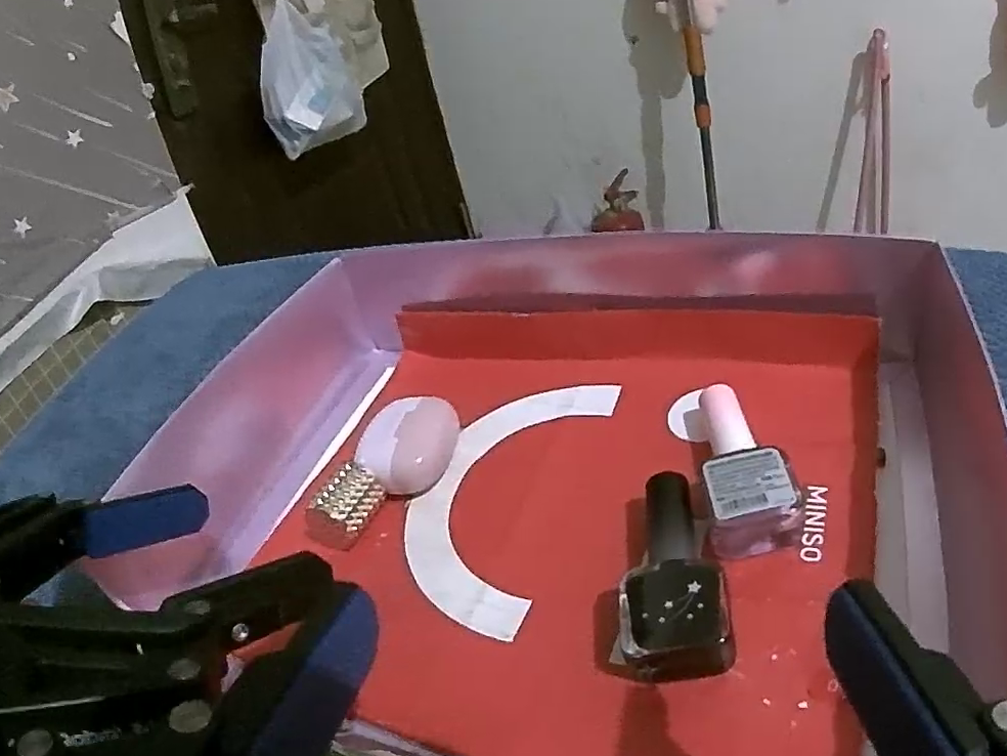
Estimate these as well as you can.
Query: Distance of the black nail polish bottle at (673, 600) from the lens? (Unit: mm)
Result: 187 millimetres.
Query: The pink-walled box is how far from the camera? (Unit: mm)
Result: 180 millimetres.
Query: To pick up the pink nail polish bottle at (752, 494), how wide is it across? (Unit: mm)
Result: 32 millimetres.
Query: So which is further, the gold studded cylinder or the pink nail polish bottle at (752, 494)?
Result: The gold studded cylinder.
